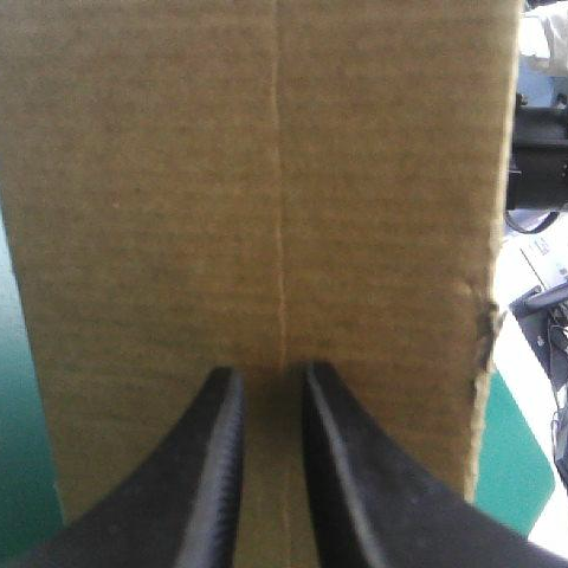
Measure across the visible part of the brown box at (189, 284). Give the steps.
Real size ≈ 10.1 cm
Edge pixels: (19, 284), (488, 284)
Size in pixels = 488 - 19 = 469 px
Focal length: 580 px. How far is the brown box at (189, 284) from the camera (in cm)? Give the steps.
Depth = focal length · real size / size in pixels = 580 · 10.1 / 469 = 12.5 cm
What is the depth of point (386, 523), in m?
0.066
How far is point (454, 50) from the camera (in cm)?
9.9
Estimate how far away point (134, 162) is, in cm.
11.8
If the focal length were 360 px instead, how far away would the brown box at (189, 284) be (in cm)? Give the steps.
Depth = focal length · real size / size in pixels = 360 · 10.1 / 469 = 7.8 cm
